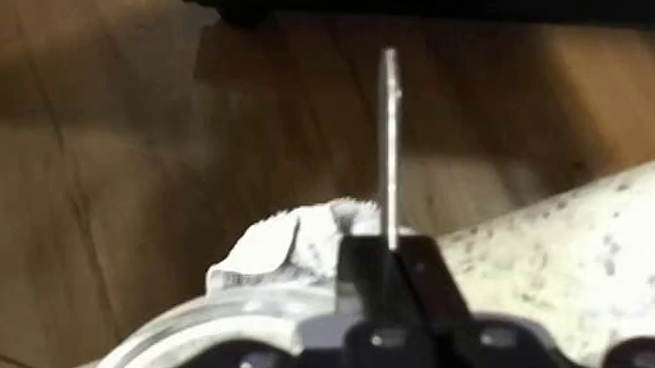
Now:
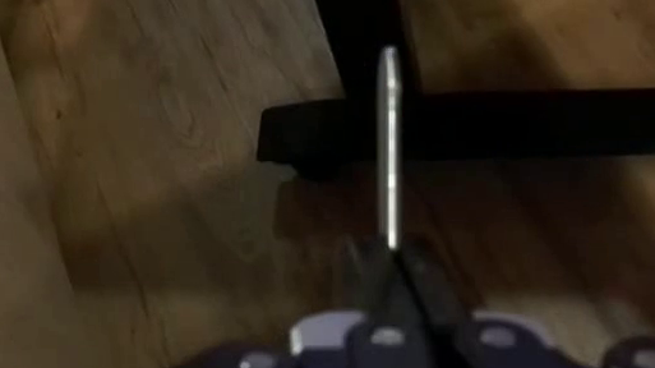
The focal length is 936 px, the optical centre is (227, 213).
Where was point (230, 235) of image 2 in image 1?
[149, 76]
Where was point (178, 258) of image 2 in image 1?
[95, 96]
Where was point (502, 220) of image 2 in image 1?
[419, 80]
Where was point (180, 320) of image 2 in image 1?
[94, 157]
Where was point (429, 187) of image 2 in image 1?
[351, 42]
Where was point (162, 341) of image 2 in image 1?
[75, 178]
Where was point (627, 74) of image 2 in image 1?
out of view
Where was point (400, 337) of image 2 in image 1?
on the gripper
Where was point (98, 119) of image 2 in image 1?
out of view
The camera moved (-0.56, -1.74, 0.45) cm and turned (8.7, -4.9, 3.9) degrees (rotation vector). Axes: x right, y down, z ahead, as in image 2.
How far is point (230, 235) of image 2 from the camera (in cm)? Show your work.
Same point in image 1: (149, 76)
Lens distortion: small
Corrected for the turn = (149, 76) rotated by (-8.7, 4.9, -3.9) degrees = (226, 222)
Shift in y = 222 - 235 = -13 px
Pixels from centre = 222 - 213 = 9 px
Depth = (focal length * move down - pixels from centre * move ahead) / shift = (936 * (-1.74) - 9 * 0.45) / (-13) = (-1628.64 - 4.05) / (-13) = -1632.69 / (-13) = 125.6 cm
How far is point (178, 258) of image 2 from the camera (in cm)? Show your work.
Same point in image 1: (95, 96)
Lens distortion: small
Corrected for the turn = (95, 96) rotated by (-8.7, 4.9, -3.9) degrees = (174, 245)
Shift in y = 245 - 258 = -13 px
Pixels from centre = 245 - 213 = 32 px
Depth = (focal length * move down - pixels from centre * move ahead) / shift = (936 * (-1.74) - 32 * 0.45) / (-13) = (-1628.64 - 14.4) / (-13) = -1643.04 / (-13) = 126.4 cm
